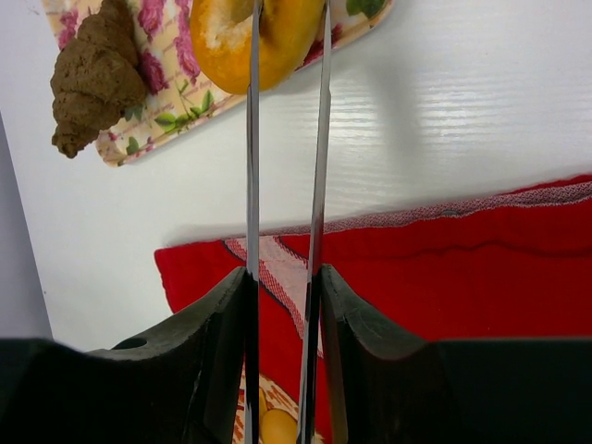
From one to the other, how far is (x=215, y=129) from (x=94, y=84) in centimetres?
8.7

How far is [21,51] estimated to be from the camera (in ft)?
1.283

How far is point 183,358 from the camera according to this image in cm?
5.8

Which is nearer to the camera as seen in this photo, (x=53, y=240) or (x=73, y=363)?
(x=73, y=363)

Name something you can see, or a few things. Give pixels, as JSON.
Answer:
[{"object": "orange ring-shaped bread", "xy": [217, 60]}]

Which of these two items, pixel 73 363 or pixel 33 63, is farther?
pixel 33 63

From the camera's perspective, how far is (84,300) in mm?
463

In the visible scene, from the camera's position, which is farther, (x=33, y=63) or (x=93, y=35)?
(x=33, y=63)

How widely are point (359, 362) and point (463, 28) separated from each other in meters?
0.191

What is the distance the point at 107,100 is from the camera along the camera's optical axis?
0.261 meters

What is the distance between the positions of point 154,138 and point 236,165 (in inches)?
3.56

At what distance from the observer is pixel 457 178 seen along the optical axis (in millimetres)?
195

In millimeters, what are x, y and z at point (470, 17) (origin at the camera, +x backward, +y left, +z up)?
(-175, -83, 100)

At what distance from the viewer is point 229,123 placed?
268mm

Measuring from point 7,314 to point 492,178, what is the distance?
2.074 ft

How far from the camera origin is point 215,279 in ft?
0.992

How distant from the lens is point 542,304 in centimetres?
18.1

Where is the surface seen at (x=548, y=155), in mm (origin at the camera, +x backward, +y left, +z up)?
(-172, -119, 33)
